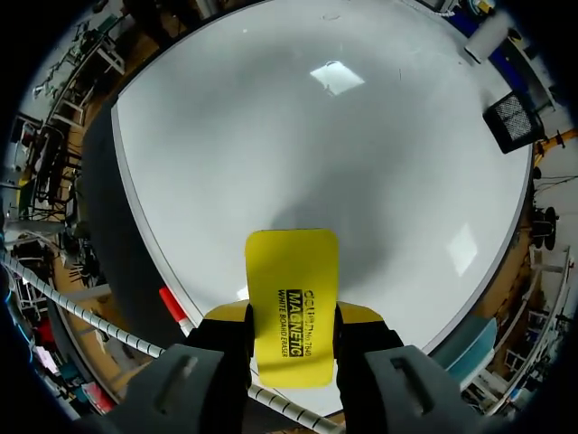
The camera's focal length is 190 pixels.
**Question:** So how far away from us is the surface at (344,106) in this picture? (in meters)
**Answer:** Around 0.152 m.

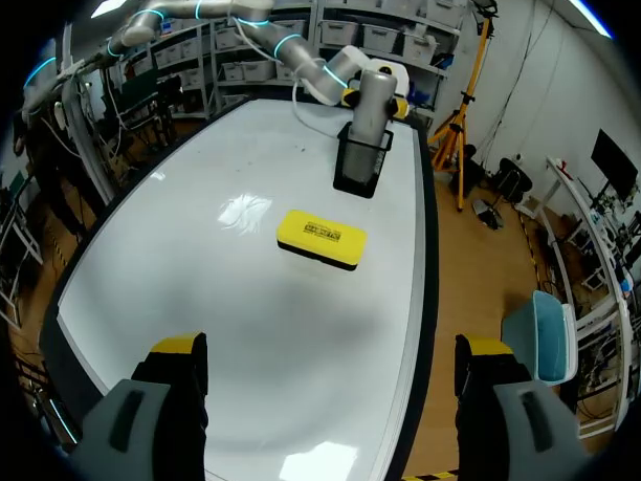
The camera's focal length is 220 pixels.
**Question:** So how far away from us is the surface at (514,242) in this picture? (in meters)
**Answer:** Around 1.400 m.

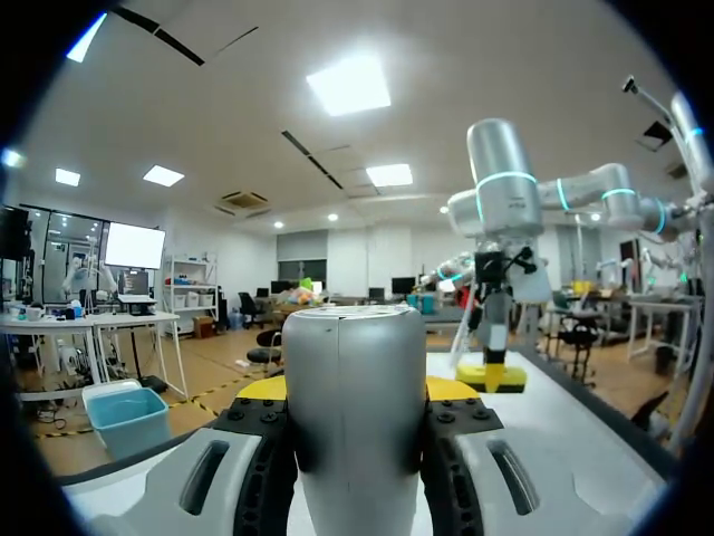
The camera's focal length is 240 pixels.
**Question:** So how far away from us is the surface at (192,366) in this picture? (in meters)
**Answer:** Around 2.149 m.

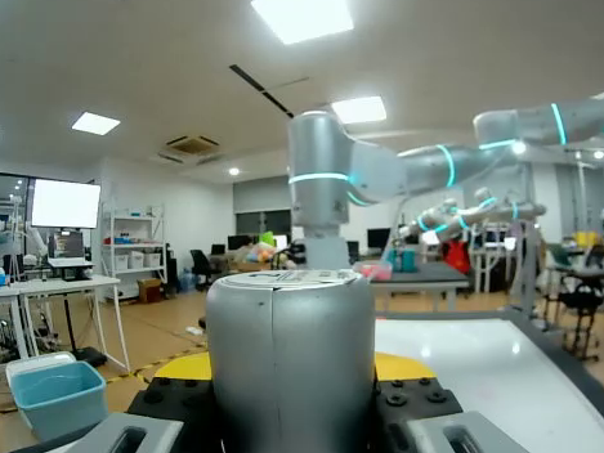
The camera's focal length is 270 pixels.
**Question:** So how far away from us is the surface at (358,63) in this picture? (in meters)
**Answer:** Around 2.242 m.

